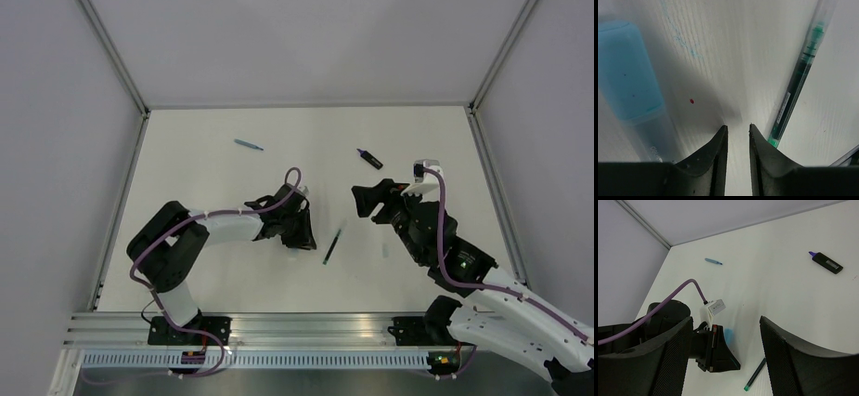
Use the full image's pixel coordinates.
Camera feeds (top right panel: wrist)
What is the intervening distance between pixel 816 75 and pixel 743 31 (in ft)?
0.296

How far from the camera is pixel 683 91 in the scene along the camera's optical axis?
121mm

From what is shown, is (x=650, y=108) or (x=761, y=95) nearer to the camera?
(x=650, y=108)

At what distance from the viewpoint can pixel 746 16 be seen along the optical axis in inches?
4.62

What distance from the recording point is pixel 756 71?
0.458ft

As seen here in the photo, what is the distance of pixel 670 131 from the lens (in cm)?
11.7

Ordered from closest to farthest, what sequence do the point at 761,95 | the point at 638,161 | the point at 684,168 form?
the point at 684,168
the point at 638,161
the point at 761,95

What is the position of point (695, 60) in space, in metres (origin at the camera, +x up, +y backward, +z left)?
(0.021, -0.115, 0.019)

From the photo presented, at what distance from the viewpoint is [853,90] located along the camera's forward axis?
0.220 metres

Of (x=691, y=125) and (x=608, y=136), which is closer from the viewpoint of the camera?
(x=608, y=136)

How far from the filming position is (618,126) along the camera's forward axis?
11.2 centimetres

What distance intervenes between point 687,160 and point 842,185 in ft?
0.217

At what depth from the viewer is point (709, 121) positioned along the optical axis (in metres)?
0.140

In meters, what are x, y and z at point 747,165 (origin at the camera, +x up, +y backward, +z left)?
(-0.065, -0.188, -0.019)

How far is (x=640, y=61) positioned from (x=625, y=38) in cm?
1.1

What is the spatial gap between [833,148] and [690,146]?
0.719 feet

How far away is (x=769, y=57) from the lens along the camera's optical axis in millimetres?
139
